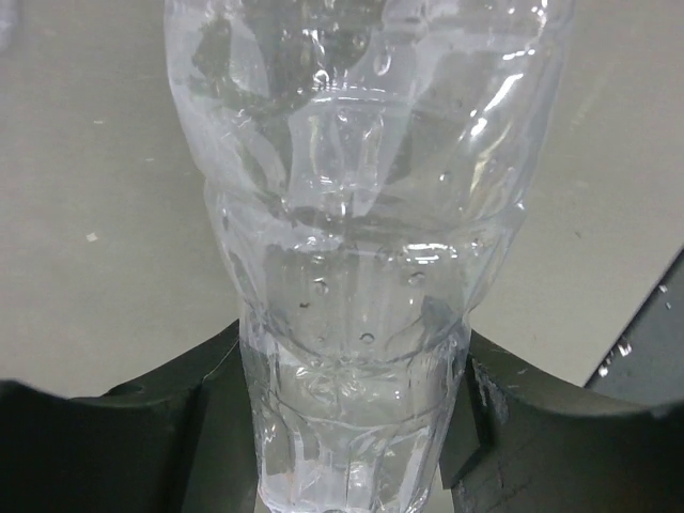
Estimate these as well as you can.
Work out whether the spot at x=658, y=221 or the spot at x=473, y=398 is the more distant one. -> the spot at x=658, y=221
Estimate the distance that separates the spot at x=658, y=221 and the spot at x=661, y=232. Use mm. A rough figure will do. -> around 6 mm
Determine the distance from the spot at x=473, y=398 to the spot at x=80, y=106. Use mm. A rough figure will do. -> around 208 mm
What distance separates the spot at x=91, y=238 from the camera? Use mm. A rough figure will do. -> around 223 mm
